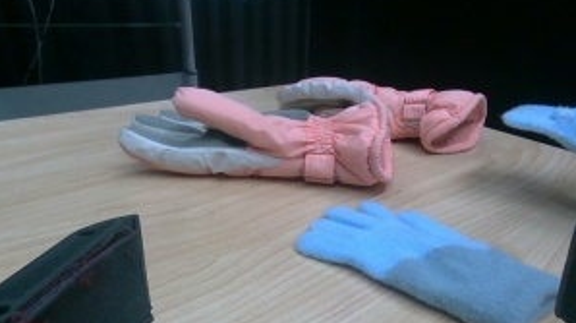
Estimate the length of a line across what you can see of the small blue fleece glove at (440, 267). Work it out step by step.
True size ~ 13.3 cm
Edges: (323, 217), (548, 314)
Size in the image = sqrt((548 - 323)**2 + (314 - 217)**2) = 245 px
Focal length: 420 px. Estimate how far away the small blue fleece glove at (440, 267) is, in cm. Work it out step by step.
Distance from the camera = focal length * true size / size in the image = 420 * 13.3 / 245 = 22.8 cm
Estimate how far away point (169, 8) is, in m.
1.69
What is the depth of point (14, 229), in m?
0.25
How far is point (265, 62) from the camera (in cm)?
178.8
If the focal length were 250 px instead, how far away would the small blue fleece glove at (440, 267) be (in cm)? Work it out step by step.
Distance from the camera = focal length * true size / size in the image = 250 * 13.3 / 245 = 13.6 cm
